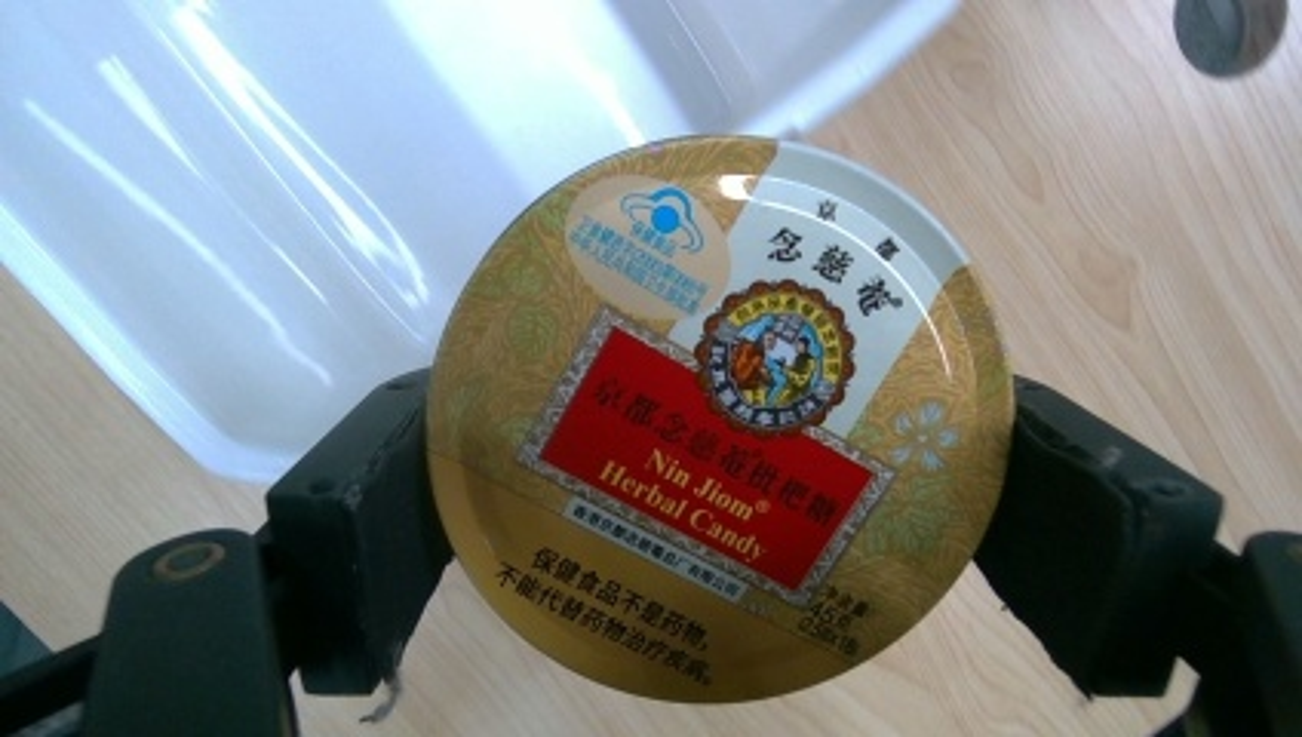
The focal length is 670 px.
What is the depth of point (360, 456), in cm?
7.1
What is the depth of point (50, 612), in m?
0.246
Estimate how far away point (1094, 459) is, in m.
0.070
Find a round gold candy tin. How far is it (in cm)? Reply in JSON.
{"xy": [720, 391], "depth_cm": 7.5}
